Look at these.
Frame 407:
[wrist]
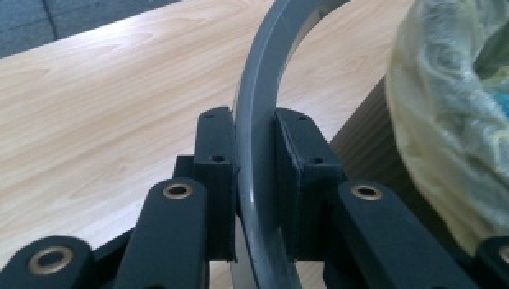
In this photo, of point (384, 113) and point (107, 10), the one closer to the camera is point (384, 113).
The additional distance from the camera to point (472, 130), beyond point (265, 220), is 9 cm.
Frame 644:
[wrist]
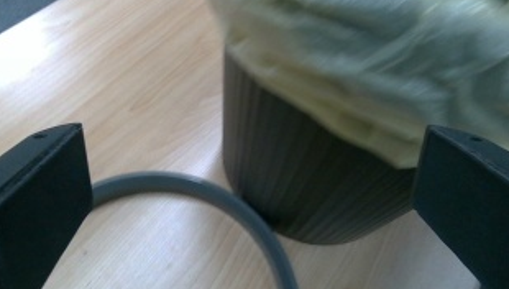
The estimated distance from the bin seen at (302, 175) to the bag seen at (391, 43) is 13 cm.
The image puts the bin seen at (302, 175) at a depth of 23 cm.
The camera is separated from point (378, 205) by 24 cm.
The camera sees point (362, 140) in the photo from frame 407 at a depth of 32 cm.
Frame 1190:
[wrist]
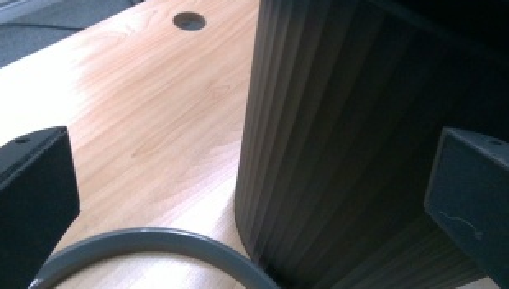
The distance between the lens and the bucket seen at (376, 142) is 14 cm.
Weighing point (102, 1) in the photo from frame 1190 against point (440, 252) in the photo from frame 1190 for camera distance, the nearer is point (440, 252) in the photo from frame 1190.
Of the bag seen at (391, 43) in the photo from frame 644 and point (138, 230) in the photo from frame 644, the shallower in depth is the bag seen at (391, 43) in the photo from frame 644.
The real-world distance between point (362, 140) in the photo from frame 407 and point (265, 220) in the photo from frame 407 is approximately 24 cm.
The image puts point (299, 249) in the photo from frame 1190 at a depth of 23 cm.
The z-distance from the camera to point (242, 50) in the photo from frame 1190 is 50 cm.
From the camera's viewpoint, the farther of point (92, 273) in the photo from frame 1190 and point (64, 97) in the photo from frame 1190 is point (64, 97) in the photo from frame 1190.
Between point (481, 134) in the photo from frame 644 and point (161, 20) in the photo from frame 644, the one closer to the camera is point (481, 134) in the photo from frame 644.
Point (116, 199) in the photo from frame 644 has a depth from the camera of 34 cm.
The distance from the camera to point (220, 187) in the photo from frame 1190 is 35 cm.
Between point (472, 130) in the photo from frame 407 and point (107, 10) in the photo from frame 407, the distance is 138 cm.
